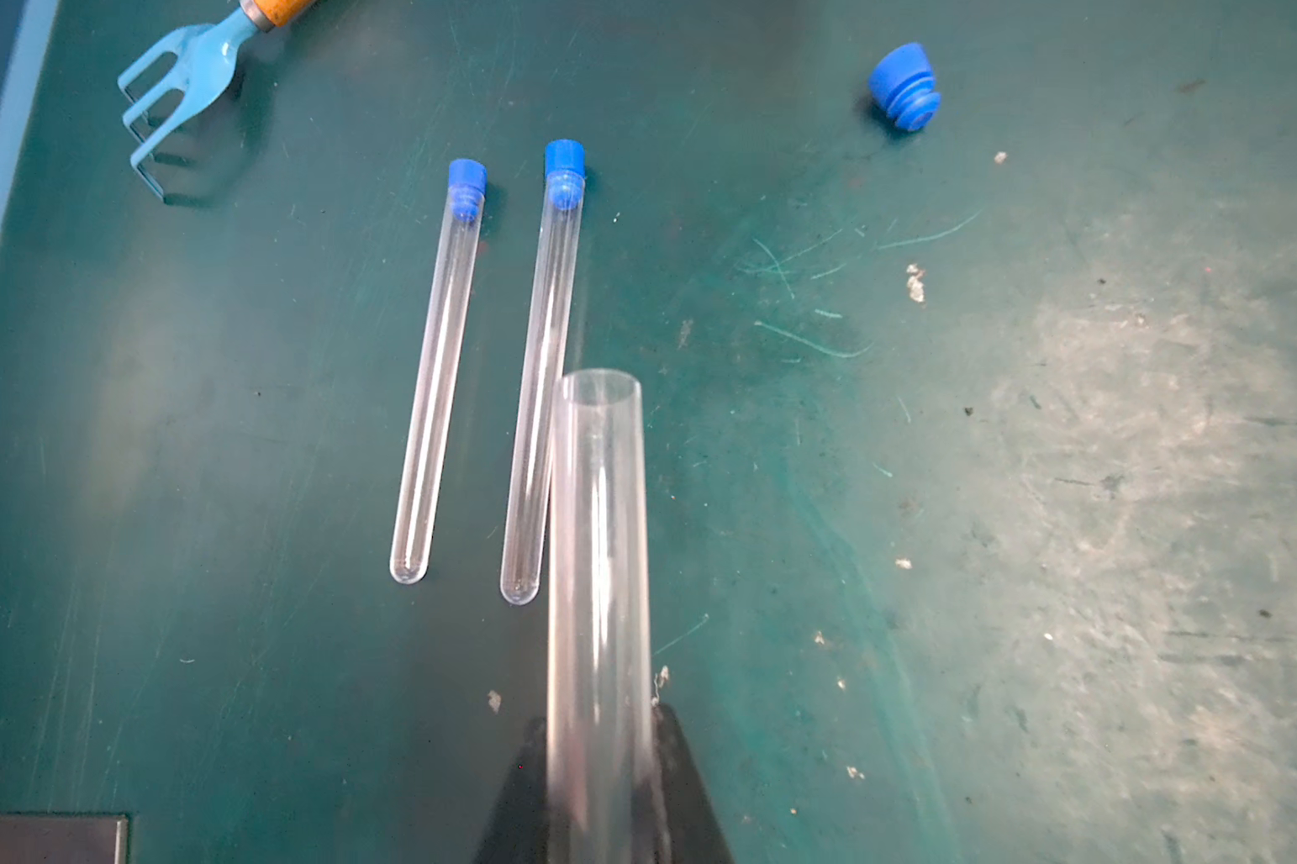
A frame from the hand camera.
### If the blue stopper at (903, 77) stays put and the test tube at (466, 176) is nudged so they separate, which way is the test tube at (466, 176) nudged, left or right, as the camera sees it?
left

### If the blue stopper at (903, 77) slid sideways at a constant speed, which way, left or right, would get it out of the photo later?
left

